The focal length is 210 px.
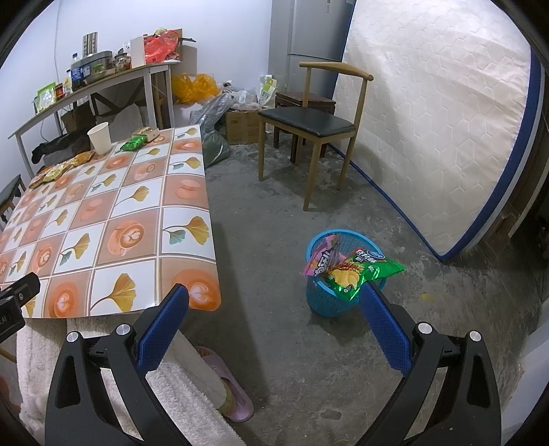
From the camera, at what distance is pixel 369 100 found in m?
1.192

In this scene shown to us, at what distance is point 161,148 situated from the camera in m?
0.461

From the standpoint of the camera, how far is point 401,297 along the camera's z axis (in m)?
0.732

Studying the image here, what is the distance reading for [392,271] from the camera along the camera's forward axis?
1.669ft

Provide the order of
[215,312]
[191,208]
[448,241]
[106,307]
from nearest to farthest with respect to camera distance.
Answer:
[106,307] → [191,208] → [215,312] → [448,241]

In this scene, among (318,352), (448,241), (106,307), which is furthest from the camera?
(448,241)

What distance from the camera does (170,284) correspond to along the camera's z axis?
204mm

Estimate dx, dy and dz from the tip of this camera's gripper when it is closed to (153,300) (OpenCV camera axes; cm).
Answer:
(-12.6, 4.0, 5.9)

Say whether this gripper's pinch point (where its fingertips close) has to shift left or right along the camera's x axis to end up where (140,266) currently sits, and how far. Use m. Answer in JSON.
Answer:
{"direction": "left", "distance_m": 0.159}

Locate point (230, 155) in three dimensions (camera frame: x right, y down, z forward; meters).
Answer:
(-0.312, -0.533, 1.477)

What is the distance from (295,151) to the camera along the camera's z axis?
140.2 cm

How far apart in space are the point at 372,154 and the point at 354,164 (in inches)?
8.29

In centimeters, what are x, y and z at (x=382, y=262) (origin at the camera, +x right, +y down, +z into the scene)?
(30.3, 9.6, 52.3)

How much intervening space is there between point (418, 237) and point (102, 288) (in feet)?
4.321

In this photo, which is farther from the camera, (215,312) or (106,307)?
(215,312)

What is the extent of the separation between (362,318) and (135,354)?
2.565 feet

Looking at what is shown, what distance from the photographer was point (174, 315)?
0.080 metres

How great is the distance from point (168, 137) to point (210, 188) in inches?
25.83

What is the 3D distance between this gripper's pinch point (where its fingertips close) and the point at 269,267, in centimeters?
69.8

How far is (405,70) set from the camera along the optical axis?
81.8cm

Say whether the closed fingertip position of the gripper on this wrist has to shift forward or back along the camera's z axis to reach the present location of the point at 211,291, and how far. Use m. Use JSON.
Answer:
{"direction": "forward", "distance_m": 0.083}

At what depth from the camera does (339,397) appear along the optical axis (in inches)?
18.50

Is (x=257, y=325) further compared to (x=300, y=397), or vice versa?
(x=257, y=325)

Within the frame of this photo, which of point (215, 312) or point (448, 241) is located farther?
point (448, 241)

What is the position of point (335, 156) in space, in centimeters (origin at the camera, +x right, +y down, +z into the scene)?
(51.1, -57.4, 160.3)

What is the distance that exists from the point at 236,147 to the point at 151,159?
1279 mm

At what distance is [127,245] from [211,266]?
0.406ft
